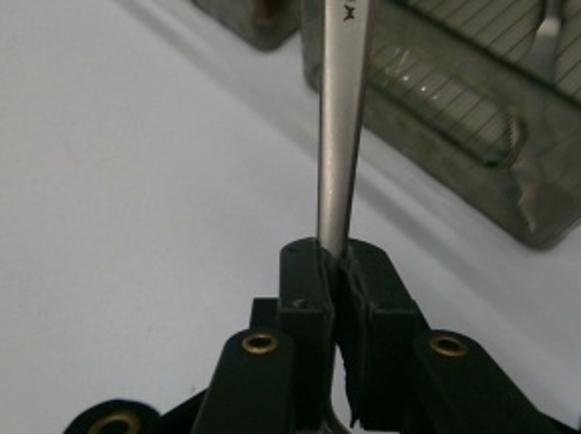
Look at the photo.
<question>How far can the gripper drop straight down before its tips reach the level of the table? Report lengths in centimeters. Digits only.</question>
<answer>7.5</answer>
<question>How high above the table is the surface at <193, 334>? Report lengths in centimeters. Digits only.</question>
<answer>0.0</answer>
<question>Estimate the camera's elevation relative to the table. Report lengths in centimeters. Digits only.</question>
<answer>18.2</answer>
